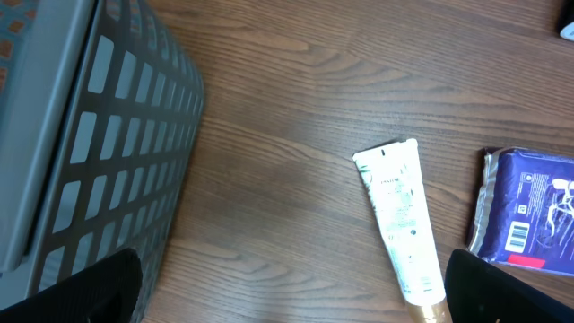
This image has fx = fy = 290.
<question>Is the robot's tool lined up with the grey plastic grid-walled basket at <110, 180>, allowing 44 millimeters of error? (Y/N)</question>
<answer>N</answer>
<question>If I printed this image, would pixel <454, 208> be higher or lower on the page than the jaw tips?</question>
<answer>higher</answer>
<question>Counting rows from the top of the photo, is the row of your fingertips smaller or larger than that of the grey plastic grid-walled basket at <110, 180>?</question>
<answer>larger</answer>
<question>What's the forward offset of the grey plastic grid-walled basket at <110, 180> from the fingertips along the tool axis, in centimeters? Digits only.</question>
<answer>8.4</answer>
